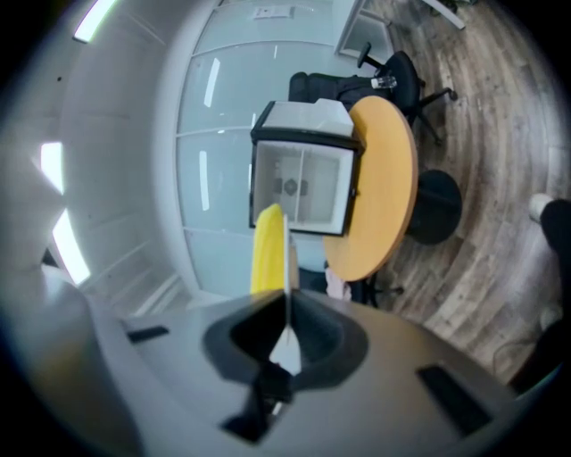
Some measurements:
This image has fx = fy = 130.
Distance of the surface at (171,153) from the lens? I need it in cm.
112.0 cm.
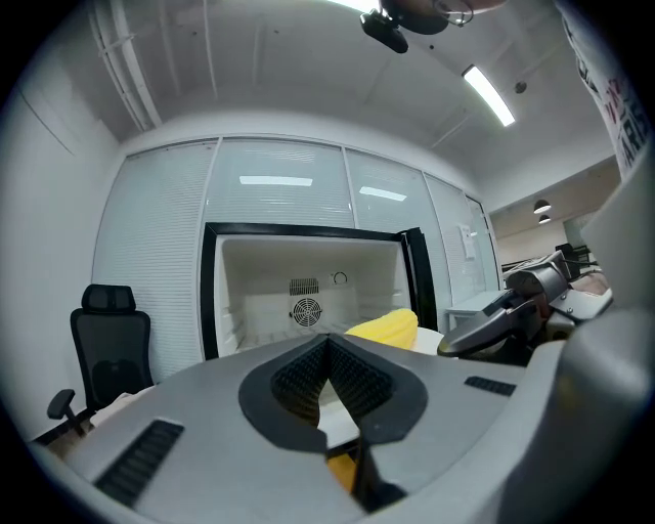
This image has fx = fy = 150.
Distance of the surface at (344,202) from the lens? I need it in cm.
112.0 cm.
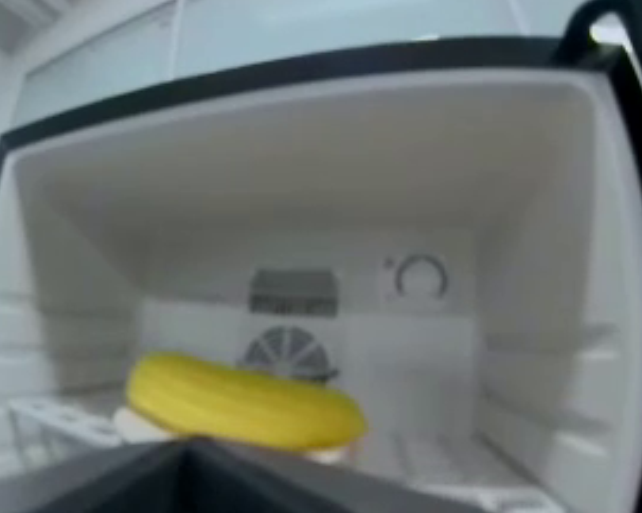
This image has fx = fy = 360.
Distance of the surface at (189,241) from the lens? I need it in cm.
37.5 cm.
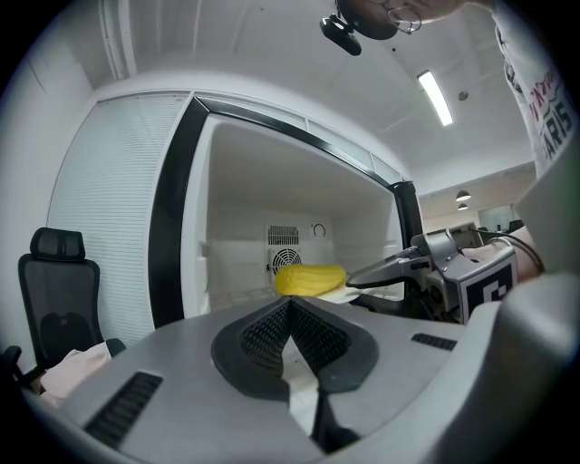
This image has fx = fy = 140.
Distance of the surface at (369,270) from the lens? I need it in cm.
15.9 cm.
